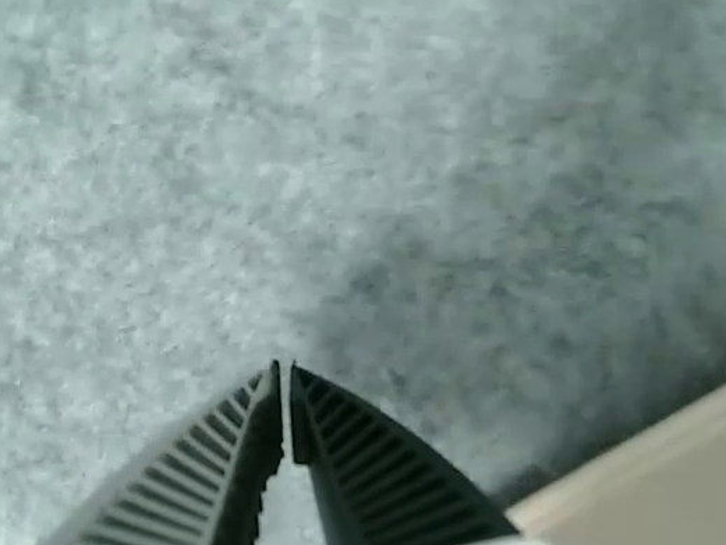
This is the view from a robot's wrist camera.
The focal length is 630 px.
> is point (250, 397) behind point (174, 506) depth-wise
Yes
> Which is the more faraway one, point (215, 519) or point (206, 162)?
Looks like point (206, 162).
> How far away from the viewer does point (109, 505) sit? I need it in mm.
Around 87 millimetres.
